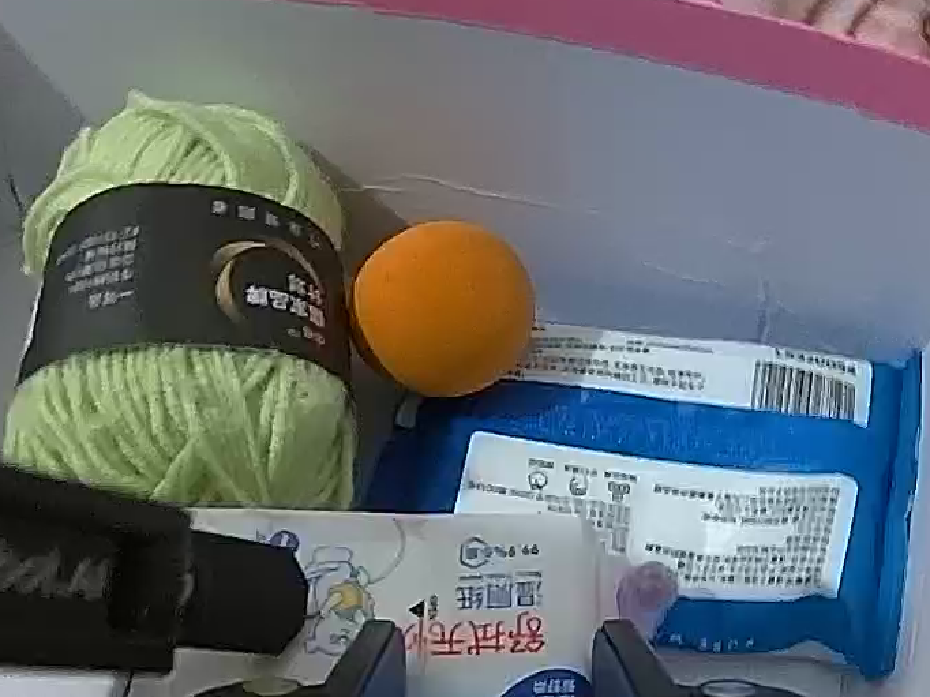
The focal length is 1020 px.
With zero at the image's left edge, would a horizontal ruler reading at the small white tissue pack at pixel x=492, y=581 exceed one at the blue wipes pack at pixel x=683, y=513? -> no
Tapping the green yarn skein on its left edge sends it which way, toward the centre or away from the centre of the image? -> toward the centre
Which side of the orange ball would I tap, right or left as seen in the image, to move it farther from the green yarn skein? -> left
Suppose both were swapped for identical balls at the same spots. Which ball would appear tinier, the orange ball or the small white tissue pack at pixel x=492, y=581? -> the orange ball
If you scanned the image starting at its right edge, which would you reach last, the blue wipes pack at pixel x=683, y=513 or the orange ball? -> the orange ball
